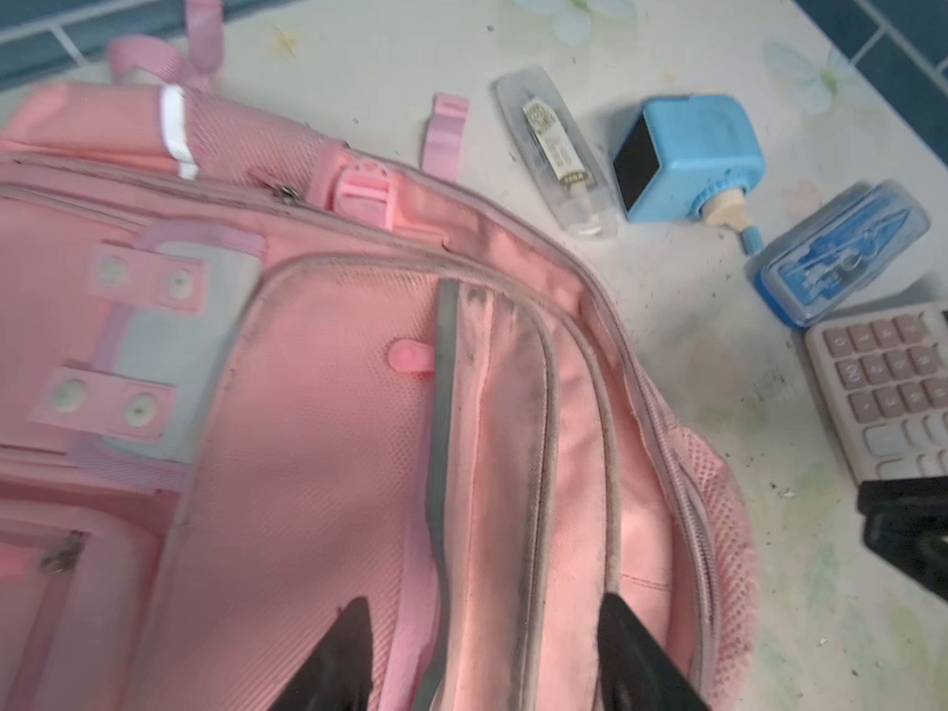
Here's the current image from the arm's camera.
Q1. Should the camera swing right or left to carry the bag at [321, 449] away from the centre of the view?
A1. right

Q2. If I flick the bag at [321, 449] sideways toward whichever left-or-right border of the image is closest, does it go left or right?
A2. left

